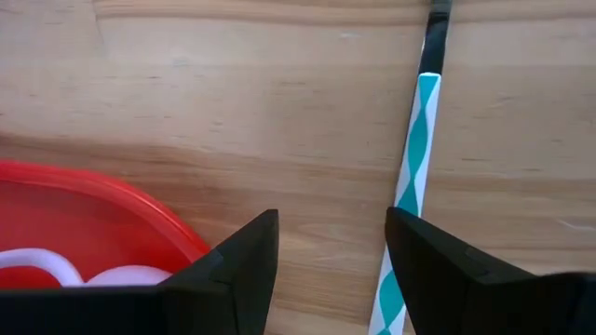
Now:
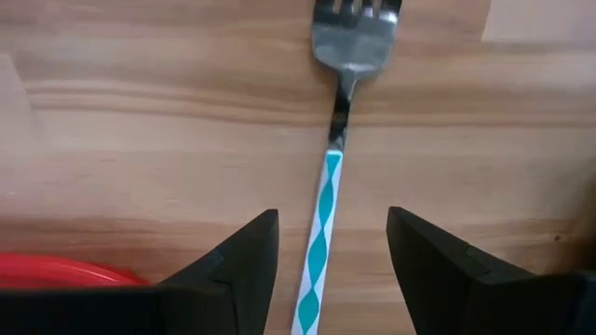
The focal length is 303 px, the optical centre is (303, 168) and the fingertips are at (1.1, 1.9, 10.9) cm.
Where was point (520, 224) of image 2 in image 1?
out of view
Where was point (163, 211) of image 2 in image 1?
[208, 138]
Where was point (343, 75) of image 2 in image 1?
out of view
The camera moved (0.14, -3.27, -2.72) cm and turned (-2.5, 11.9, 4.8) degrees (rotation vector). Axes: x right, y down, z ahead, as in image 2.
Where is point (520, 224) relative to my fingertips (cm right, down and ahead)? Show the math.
In image 1: out of view, so can't triangulate
Depth by eye ≈ 13.6 cm
Right of the camera = (x − centre x) × depth ÷ focal length = (520 − 303) × 13.6 ÷ 303 = 9.7 cm
Down from the camera = (y − centre y) × depth ÷ focal length = (224 − 168) × 13.6 ÷ 303 = 2.5 cm
Offset = (right, down, depth) − fingertips = (9.7, 2.5, 13.6) − (1.1, 1.9, 10.9) = (8.6, 0.6, 2.7) cm
Between the fingers? no
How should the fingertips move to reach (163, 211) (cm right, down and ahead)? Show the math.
In image 1: (208, 138)
Lens distortion: small
Corrected for the turn = (208, 138) rotated by (2.5, -11.9, -4.8) degrees = (129, 133)
Shift in y = 133 − 211 = -78 px
Pixels from centre = 133 − 168 = -35 px
Depth = (focal length × move down − pixels from centre × move ahead) ÷ shift = (303 × (-3.27) − (-35) × (-2.72)) ÷ (-78) = (-990.81 − 95.2) ÷ (-78) = -1086.01 ÷ (-78) = 13.9 cm
Right of the camera = (x − centre x) × depth ÷ focal length = (163 − 303) × 13.9 ÷ 303 = -6.4 cm
Down from the camera = (y − centre y) × depth ÷ focal length = (211 − 168) × 13.9 ÷ 303 = 2.0 cm
Offset = (right, down, depth) − fingertips = (-6.4, 2.0, 13.9) − (1.1, 1.9, 10.9) = (-7.5, 0.1, 3.0) cm
Between the fingers? no
